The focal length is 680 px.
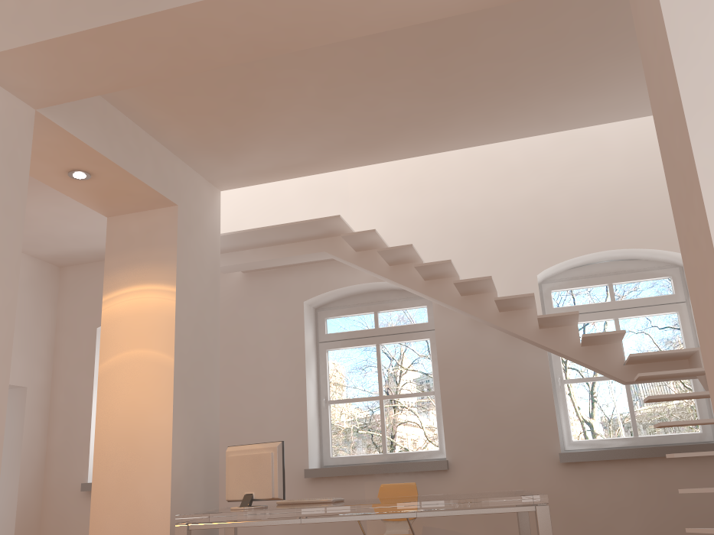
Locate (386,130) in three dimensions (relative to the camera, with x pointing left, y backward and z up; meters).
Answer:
(-0.23, -5.11, 1.03)

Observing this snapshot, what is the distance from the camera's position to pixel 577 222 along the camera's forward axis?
6271 mm

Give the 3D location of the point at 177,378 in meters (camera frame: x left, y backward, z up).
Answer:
(1.30, -4.91, -0.80)

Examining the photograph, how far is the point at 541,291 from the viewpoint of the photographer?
21.5 feet

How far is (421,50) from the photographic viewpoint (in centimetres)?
416

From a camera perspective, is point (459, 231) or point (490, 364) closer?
point (490, 364)

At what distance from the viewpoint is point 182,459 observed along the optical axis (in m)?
4.83

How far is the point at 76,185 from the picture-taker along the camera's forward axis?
482cm

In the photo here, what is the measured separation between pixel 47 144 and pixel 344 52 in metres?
1.92

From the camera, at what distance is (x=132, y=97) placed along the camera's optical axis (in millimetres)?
4502

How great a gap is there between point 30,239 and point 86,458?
233 cm

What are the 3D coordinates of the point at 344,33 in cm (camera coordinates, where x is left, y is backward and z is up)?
(6, -332, 115)

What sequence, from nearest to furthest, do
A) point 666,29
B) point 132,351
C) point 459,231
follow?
point 666,29 < point 132,351 < point 459,231

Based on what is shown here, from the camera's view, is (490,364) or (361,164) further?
(490,364)

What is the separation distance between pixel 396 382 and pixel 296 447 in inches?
91.2

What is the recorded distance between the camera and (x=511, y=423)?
5959 mm

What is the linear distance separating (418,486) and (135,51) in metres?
4.35

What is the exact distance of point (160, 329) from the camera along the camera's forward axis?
16.4 ft

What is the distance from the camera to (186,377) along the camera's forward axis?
16.5ft

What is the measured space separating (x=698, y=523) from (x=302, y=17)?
16.0 feet

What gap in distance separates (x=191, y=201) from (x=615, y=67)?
130 inches

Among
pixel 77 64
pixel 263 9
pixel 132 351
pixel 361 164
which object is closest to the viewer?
pixel 263 9

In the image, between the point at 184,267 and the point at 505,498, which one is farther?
the point at 184,267
